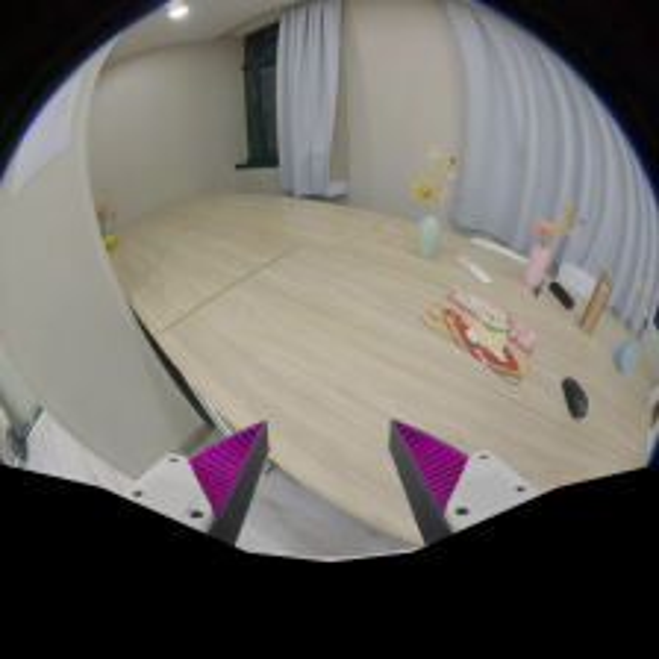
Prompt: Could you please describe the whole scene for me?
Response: A gripper with two purple-lined fingers faces a light wooden table in an indoor room. Several small items, including vases of flowers, a colourful printed mat and a computer mouse, sit on the table. Pale curtains hang along the walls behind it.

Prompt: Depth of point (366, 154) from the viewer? [inches]
Response: Point (366, 154) lies at roughly 49.1 inches from the camera.

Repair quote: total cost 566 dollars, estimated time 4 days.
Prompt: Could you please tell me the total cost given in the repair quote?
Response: 566 dollars

Prompt: Which is at a greater distance from the camera, the long light wooden table @ (280, 295) or point (169, 436)?
Response: Seen from the camera, of the long light wooden table @ (280, 295) and point (169, 436) the further one is point (169, 436).

Prompt: Which of point (383, 292) and point (328, 360) is the camera farther from?
Response: Of the two, point (383, 292) and point (328, 360), the farther is point (383, 292).

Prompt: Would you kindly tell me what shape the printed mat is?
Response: Flat and rectangular

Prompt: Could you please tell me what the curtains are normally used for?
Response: They are normally used to cover windows and block light or give privacy.

